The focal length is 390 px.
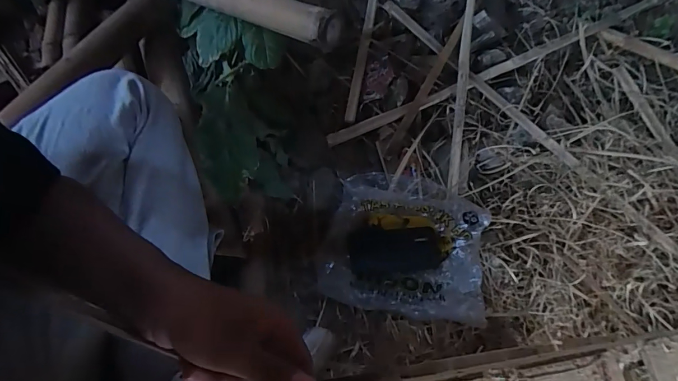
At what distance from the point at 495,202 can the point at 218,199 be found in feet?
1.791

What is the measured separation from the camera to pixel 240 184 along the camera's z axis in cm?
65.3

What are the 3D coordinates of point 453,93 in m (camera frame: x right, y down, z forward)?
(0.258, -0.220, 0.889)

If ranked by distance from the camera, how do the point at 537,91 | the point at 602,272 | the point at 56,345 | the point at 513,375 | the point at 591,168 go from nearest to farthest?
the point at 513,375
the point at 56,345
the point at 602,272
the point at 591,168
the point at 537,91

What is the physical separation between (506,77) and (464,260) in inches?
18.53

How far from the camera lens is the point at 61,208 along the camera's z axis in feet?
1.146

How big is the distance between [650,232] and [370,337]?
1.840ft

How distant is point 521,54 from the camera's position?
933 mm

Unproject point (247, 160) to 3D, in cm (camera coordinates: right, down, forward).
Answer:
(-15.3, -5.0, 65.7)

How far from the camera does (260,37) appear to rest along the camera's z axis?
0.635 metres

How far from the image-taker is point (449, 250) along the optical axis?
72.5cm

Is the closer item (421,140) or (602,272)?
(602,272)

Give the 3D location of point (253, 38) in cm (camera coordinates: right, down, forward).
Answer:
(-13.9, -24.7, 63.9)

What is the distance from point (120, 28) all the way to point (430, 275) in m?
0.728

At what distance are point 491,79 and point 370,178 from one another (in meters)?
0.401

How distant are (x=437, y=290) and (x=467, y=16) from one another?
2.171 ft

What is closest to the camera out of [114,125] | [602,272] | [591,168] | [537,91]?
[114,125]

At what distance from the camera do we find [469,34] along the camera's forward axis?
93.3 cm

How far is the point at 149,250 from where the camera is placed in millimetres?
329

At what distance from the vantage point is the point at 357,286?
2.233 ft

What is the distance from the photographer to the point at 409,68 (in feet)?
2.967

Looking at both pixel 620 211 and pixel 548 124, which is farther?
pixel 548 124

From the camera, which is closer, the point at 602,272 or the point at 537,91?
the point at 602,272
